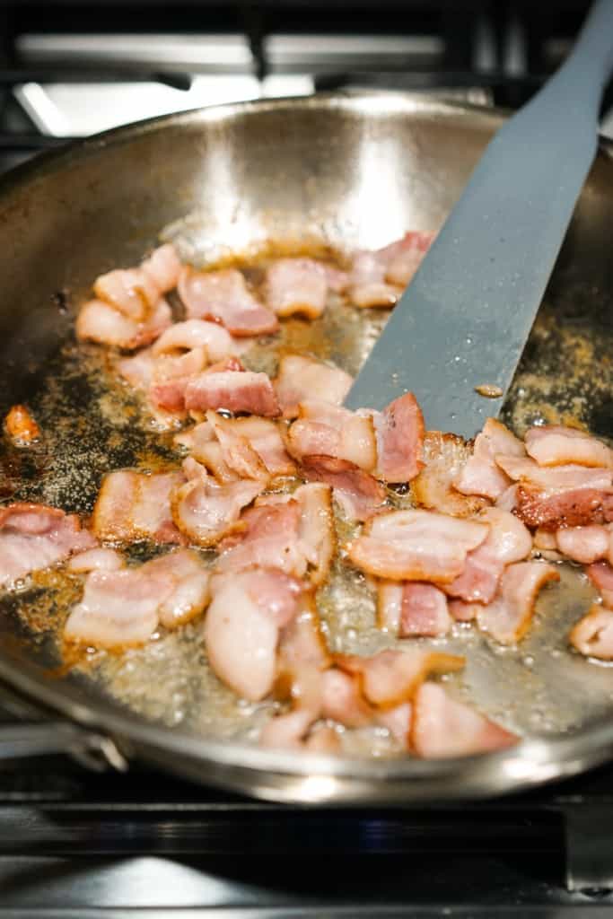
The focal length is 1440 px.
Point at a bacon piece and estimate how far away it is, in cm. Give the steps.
Location: (138, 600)
Edge pixels: (65, 632), (207, 573)
Apparent size = √((207 − 65)² + (632 − 573)²) = 154 px
Real size ≈ 4.8 cm
Distance from the camera = focal length × real size / apparent size = 1440 × 4.8 / 154 = 44.9 cm
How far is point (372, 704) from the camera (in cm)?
41.1
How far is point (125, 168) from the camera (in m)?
0.586
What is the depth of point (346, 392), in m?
0.526
